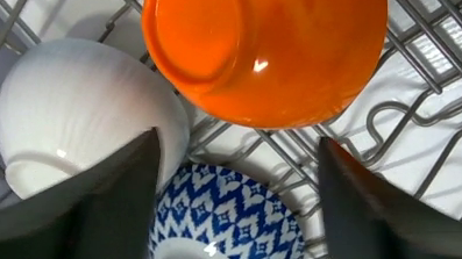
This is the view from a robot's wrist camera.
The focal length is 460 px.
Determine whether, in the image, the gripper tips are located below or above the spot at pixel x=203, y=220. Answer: above
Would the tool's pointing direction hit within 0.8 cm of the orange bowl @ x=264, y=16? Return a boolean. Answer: false
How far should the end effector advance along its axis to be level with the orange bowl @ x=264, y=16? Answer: 4.4 cm
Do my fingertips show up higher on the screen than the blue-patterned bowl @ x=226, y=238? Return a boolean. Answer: true
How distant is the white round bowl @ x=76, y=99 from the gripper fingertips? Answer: 12.6 cm
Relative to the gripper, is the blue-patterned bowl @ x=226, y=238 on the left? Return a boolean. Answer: true
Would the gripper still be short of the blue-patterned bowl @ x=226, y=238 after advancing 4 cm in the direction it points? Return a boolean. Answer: false
